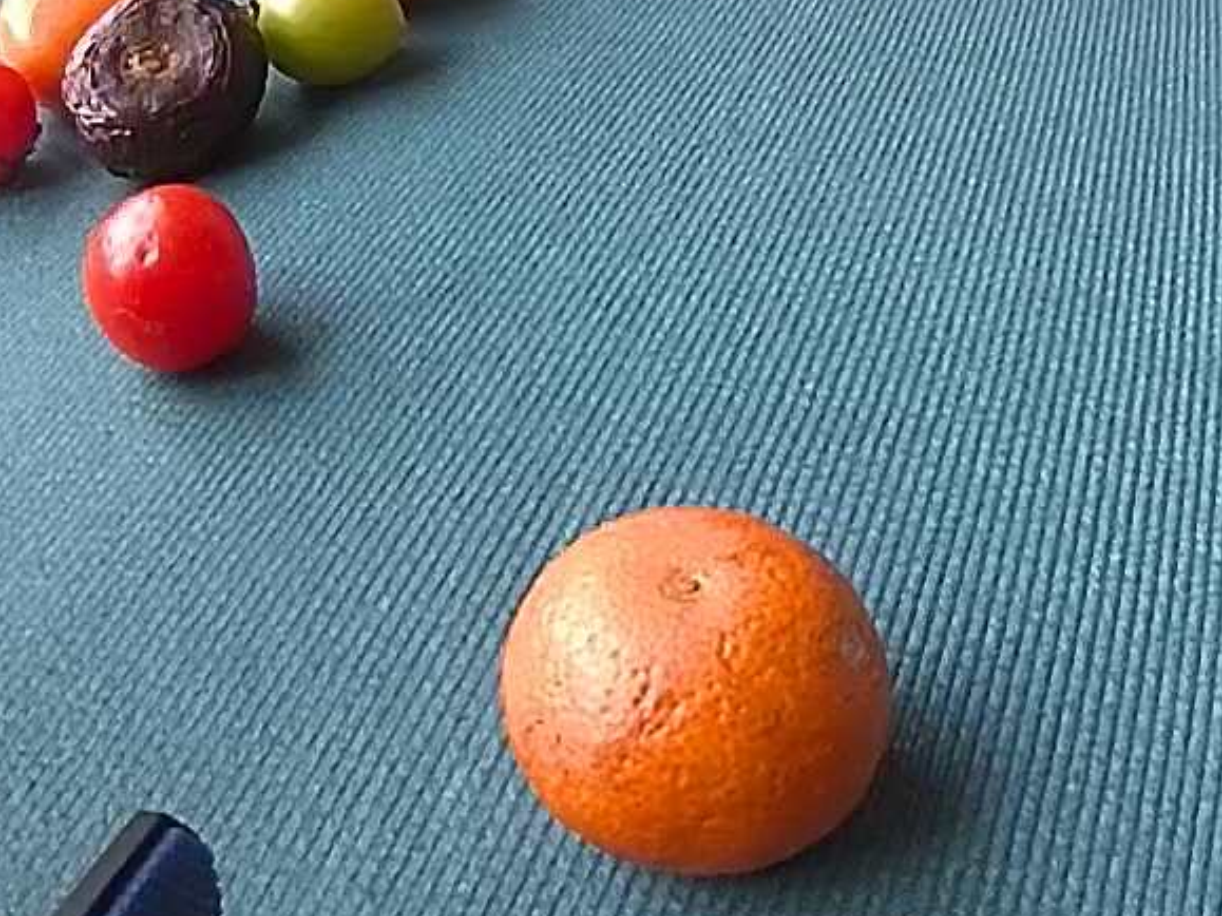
<question>From this camera angle, which side of the orange located at (699, 678) should you avoid searching to find the dark wrinkled fruit located at (159, 87): right or left?</question>
<answer>right</answer>
<question>In image terms, which way, left or right, should the gripper shift to go from the orange located at (699, 678) over to the red tomato located at (172, 288)?</question>
<answer>left</answer>
<question>With equal real widths, which would appear wider in the image: the orange located at (699, 678) or the red tomato located at (172, 288)?</question>
<answer>the orange</answer>
<question>If a depth cutoff kept only the closer of the orange located at (699, 678) and the red tomato located at (172, 288), would the orange located at (699, 678) be kept?</question>
<answer>yes</answer>
<question>To spot the dark wrinkled fruit located at (159, 87) near the end of an edge-to-edge sweep of the photo, should the sweep begin at the right or left edge?</question>
<answer>right</answer>
